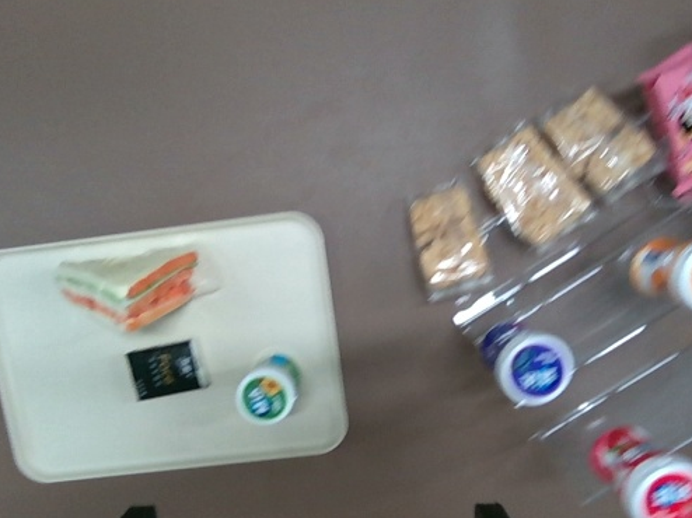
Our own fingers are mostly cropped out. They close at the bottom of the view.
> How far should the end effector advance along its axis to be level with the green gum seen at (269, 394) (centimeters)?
36.0 cm
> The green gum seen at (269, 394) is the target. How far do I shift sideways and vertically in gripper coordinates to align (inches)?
Left 2.9 in and down 2.4 in
